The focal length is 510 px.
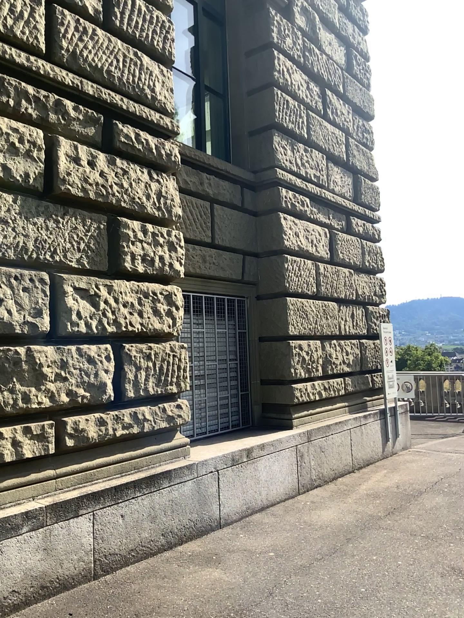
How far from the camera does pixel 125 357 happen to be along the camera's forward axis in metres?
4.02

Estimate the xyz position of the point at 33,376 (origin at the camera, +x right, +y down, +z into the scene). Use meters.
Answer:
(-1.31, 0.49, 3.41)

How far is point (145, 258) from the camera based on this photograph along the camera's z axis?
427 cm

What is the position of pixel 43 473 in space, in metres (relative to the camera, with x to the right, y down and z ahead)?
(-1.24, 1.13, 3.40)

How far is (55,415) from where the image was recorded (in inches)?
138

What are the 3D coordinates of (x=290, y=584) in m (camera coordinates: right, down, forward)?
(0.38, 1.83, 3.34)

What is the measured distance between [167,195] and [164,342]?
1306 mm

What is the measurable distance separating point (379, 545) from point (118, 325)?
266 centimetres

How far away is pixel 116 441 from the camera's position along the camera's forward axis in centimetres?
388

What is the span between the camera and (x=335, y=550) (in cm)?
393

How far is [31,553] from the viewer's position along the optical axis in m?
3.11

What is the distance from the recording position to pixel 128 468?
3.94m

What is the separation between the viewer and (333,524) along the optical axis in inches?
179

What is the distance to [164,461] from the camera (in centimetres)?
424

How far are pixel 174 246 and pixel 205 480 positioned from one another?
2043mm

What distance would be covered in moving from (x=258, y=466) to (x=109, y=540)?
179 cm

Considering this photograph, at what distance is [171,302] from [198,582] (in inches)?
84.8
